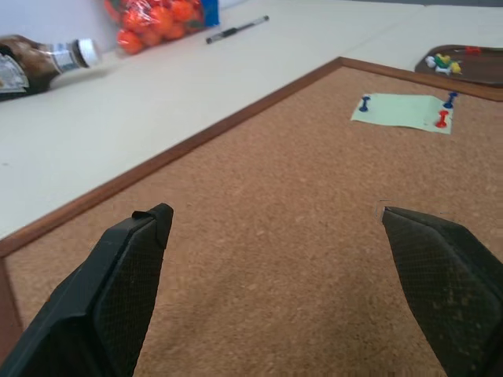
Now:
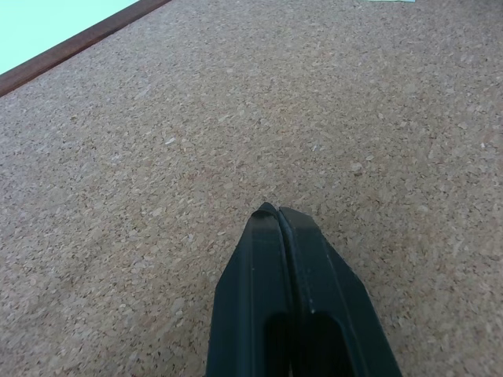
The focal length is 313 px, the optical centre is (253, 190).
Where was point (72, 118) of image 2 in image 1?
[188, 205]
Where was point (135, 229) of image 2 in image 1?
[237, 298]
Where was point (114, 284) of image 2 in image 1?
[224, 337]
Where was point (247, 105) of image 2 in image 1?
[317, 210]
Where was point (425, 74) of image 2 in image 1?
[456, 198]
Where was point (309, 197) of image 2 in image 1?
[364, 289]
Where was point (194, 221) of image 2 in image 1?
[280, 296]
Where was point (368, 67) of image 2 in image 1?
[410, 187]
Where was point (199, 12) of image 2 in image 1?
[277, 128]
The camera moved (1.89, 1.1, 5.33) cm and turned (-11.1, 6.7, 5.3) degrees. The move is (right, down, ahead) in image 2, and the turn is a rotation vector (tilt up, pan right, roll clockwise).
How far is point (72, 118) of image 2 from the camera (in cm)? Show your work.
In image 1: (188, 205)
Lens distortion: small
Corrected for the turn = (188, 205) rotated by (11.1, -6.7, -5.3) degrees = (147, 152)
Shift in x = 147 - 72 = 75 px
Pixels from centre = 147 - 253 = -106 px
Depth = (focal length * move right - pixels from centre * move ahead) / shift = (313 * 1.89 - (-106) * 5.33) / 75 = (591.57 - (-564.98)) / 75 = 1156.55 / 75 = 15.4 cm
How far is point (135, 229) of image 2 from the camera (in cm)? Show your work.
In image 1: (237, 298)
Lens distortion: small
Corrected for the turn = (237, 298) rotated by (11.1, -6.7, -5.3) degrees = (208, 237)
Shift in x = 208 - 135 = 73 px
Pixels from centre = 208 - 253 = -45 px
Depth = (focal length * move right - pixels from centre * move ahead) / shift = (313 * 1.89 - (-45) * 5.33) / 73 = (591.57 - (-239.85)) / 73 = 831.42 / 73 = 11.4 cm
